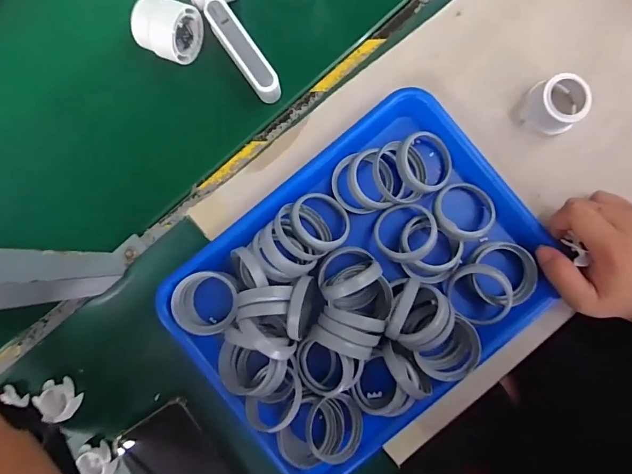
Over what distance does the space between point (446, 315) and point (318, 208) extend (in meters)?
0.16

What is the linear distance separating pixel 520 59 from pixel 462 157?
140 mm

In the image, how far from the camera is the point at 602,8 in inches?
17.39

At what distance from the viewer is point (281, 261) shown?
0.38 metres

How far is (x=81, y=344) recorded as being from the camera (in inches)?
16.92

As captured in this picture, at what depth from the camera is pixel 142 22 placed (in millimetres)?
407

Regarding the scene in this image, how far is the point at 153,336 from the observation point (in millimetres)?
435

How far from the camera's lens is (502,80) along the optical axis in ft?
1.46

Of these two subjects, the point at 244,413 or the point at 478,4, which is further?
the point at 478,4

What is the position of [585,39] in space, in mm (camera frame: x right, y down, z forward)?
(284, -208, 442)

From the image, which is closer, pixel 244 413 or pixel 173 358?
pixel 244 413

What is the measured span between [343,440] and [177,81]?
0.53 metres

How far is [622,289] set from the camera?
37.3 cm

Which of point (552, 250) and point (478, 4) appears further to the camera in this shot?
point (478, 4)

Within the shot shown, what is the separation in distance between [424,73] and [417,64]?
0.041 feet

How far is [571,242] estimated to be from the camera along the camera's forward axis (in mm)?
395

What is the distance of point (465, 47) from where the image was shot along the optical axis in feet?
1.46

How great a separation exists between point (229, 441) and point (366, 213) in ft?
0.91

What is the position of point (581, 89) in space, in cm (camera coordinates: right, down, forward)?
(26.3, -14.6, 41.7)

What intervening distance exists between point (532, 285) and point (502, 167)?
0.13m

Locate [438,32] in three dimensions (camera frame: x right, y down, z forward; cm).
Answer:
(12.9, -21.4, 43.9)
